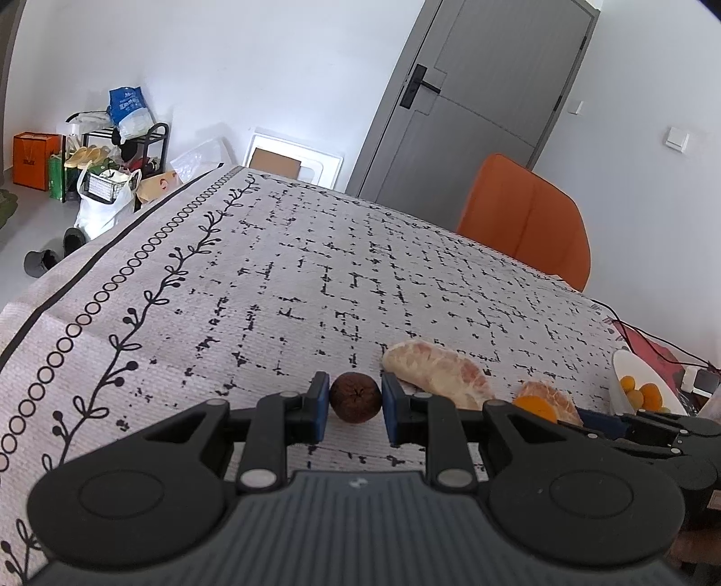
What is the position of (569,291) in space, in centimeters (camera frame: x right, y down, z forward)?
(37.9, -1.7, 51.5)

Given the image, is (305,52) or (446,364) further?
(305,52)

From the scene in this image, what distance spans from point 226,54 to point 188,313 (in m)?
1.646

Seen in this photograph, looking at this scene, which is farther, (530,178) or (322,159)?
(322,159)

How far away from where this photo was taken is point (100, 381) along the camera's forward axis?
124 millimetres

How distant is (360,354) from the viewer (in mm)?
211

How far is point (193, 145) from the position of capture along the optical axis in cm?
143.2

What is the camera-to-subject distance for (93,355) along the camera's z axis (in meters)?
0.131

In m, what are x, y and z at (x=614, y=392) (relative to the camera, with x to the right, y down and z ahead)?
(0.252, 0.090, 0.249)

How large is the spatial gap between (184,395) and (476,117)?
1723 millimetres

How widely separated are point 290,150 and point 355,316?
1483 millimetres

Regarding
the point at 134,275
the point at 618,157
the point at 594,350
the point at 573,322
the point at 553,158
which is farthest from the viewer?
the point at 553,158

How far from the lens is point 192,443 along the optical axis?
0.067 m

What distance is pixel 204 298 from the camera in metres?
0.196

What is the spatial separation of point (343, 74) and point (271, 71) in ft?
1.116

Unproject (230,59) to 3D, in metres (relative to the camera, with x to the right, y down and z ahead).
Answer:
(-0.609, -1.152, 1.211)

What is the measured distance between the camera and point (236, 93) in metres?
1.316

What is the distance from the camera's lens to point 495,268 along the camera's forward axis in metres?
0.433

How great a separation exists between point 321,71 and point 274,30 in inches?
12.81

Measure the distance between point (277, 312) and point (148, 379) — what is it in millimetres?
94

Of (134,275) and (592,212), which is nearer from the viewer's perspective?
(134,275)

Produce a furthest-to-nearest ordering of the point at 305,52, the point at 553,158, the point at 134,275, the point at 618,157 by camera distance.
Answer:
the point at 553,158, the point at 305,52, the point at 618,157, the point at 134,275

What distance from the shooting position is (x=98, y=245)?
7.62 inches
